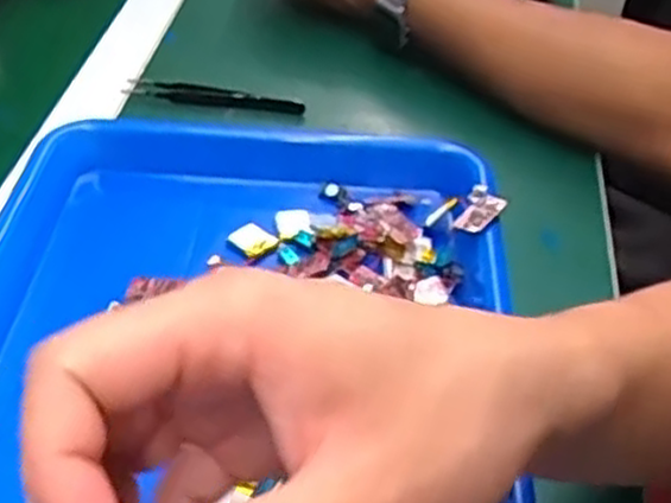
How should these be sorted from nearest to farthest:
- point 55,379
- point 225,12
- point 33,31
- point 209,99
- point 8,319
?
point 55,379, point 8,319, point 209,99, point 225,12, point 33,31

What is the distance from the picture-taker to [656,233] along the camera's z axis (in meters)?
0.711

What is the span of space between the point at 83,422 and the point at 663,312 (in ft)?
0.632

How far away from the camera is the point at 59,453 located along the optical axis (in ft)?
0.591

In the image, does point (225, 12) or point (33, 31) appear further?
point (33, 31)

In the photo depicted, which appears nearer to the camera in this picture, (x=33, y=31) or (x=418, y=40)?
(x=418, y=40)

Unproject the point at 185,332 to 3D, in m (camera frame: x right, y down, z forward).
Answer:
(-0.032, 0.017, 0.190)

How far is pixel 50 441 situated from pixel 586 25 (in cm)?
43.3

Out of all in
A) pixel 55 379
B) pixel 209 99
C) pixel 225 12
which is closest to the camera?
pixel 55 379

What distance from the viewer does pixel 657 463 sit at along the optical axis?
29.8cm

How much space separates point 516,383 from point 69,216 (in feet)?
1.142

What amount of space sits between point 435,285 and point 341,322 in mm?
225

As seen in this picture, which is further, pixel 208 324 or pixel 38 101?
pixel 38 101

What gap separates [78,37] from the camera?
1293mm

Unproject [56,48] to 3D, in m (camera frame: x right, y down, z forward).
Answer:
(-0.415, -0.303, 1.312)

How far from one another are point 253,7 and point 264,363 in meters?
0.497

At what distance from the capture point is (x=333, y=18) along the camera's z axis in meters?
0.642

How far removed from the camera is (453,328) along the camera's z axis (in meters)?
0.215

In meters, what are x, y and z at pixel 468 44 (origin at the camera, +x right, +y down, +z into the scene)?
(0.086, -0.134, 0.576)

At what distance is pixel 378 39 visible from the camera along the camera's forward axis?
24.56 inches

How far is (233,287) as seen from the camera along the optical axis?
0.642 feet

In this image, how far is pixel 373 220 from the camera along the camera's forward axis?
1.505 ft

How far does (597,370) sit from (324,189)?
28.4cm
